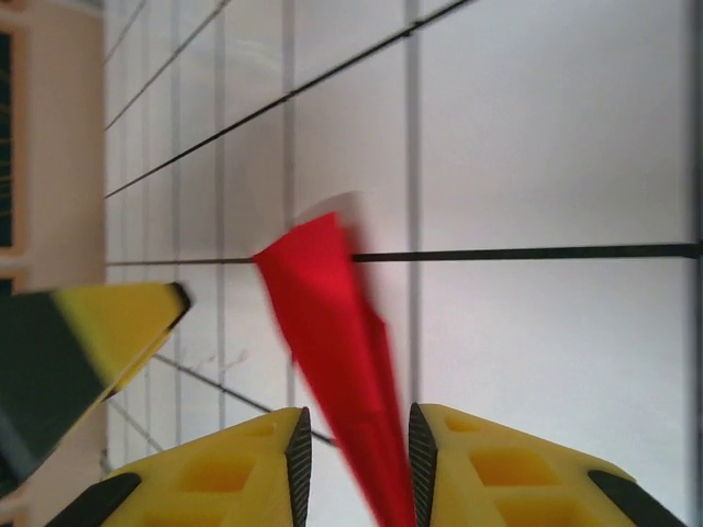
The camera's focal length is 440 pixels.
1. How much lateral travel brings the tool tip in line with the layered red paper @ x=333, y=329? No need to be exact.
Left by 1 cm
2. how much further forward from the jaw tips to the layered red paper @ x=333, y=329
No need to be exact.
11 cm
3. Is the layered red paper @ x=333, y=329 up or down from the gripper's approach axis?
Down
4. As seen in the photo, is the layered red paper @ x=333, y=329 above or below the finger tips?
Above
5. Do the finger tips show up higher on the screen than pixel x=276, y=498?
Yes
